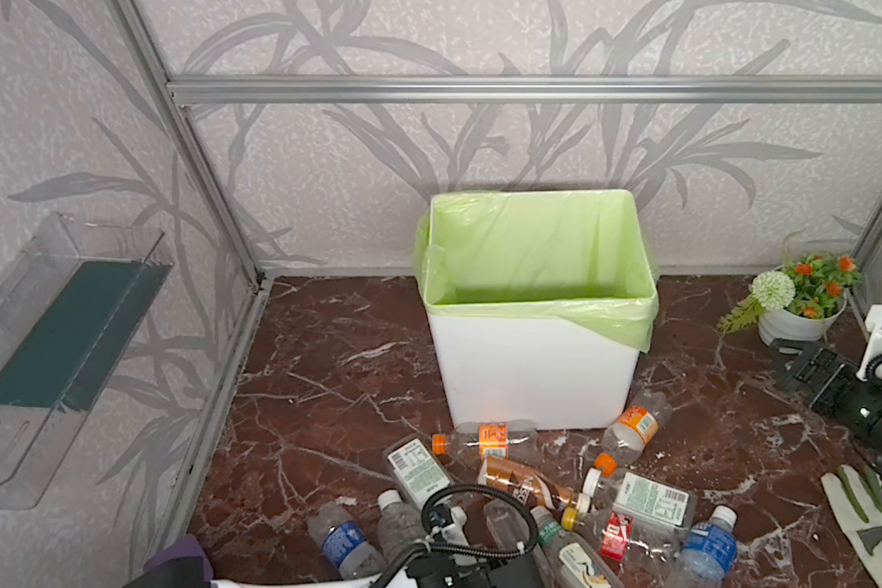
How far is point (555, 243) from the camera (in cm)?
96.0
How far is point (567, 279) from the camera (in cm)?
103.0
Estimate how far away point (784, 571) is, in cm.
87.5
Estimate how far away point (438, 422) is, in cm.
102.7
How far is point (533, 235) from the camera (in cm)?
95.1
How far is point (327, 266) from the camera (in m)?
1.277
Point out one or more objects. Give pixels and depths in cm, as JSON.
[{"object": "white bin with green liner", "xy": [542, 305], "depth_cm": 76.6}]
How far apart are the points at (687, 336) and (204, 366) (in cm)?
86.8
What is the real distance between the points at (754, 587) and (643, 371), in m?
0.379
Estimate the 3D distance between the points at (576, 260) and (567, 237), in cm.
5.3
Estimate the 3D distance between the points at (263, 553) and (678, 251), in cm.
89.9
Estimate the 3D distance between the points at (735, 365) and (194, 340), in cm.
94.6
